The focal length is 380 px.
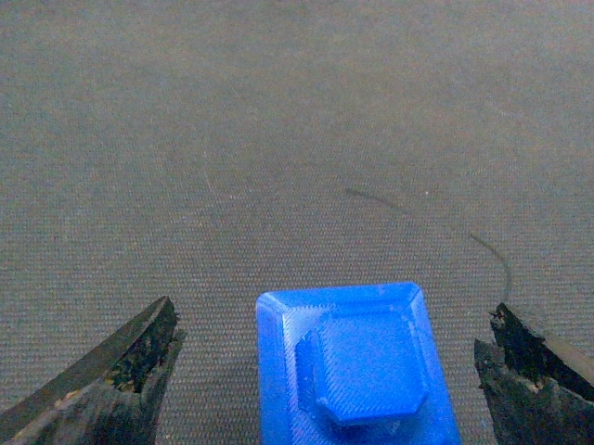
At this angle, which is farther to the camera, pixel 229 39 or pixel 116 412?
pixel 229 39

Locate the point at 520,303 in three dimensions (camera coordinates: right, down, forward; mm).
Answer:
(101, 34, 176)

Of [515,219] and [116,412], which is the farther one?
[515,219]

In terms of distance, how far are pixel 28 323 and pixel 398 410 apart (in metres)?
0.160

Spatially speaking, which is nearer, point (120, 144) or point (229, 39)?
point (120, 144)

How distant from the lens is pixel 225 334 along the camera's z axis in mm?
159

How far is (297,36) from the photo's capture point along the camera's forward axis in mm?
295

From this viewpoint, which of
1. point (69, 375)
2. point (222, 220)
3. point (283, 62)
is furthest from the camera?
point (283, 62)

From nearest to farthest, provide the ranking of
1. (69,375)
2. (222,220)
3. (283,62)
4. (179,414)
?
1. (69,375)
2. (179,414)
3. (222,220)
4. (283,62)

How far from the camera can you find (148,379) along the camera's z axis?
0.082m

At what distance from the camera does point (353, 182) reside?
0.211 metres

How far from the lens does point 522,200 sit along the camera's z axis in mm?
212

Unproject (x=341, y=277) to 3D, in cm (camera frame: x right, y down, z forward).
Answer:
(1.7, 2.1, 17.7)

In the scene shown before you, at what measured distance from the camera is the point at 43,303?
163 millimetres

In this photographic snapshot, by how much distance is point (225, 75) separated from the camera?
0.260 metres

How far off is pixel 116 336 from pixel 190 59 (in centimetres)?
24.1

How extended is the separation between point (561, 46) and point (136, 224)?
14.15 inches

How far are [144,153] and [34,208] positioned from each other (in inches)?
2.40

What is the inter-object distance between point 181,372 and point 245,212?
82mm

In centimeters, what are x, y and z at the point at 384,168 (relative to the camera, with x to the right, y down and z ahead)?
(4.7, -3.7, 22.0)

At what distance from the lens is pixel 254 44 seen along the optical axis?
284 mm

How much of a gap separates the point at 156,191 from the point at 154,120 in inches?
2.25

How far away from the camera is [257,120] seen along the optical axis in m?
0.235
